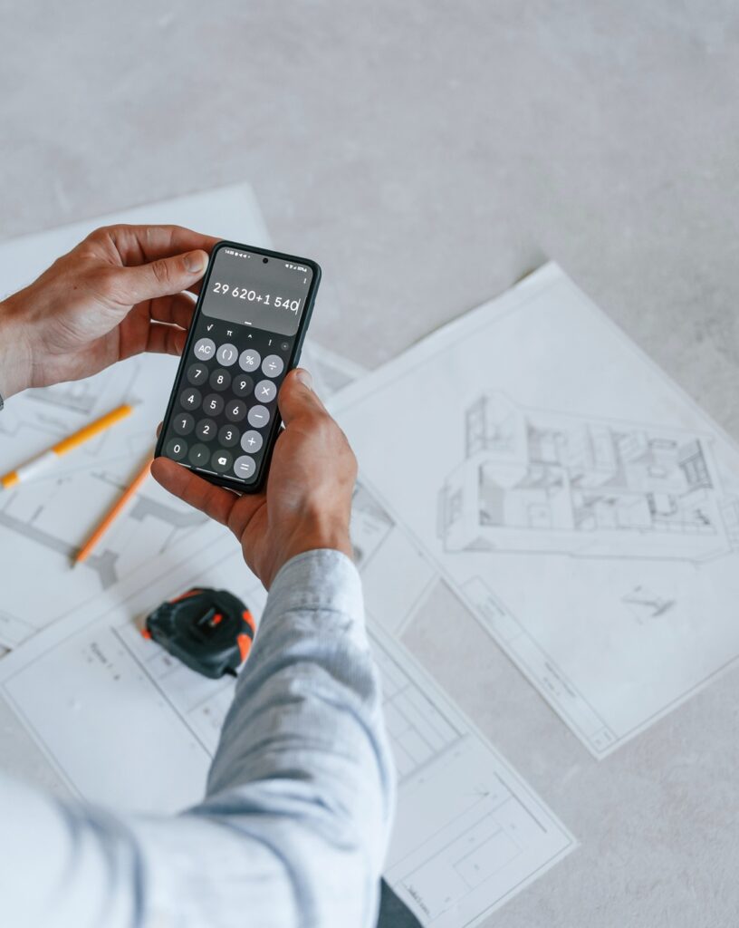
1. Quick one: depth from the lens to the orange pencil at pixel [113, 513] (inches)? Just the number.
40.2
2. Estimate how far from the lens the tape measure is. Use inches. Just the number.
37.7
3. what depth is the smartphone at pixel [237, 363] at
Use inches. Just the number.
36.7
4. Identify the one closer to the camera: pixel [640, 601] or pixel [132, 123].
pixel [640, 601]
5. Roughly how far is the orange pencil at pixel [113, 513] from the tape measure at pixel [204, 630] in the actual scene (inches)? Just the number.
5.2
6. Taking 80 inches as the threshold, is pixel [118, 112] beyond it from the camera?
no
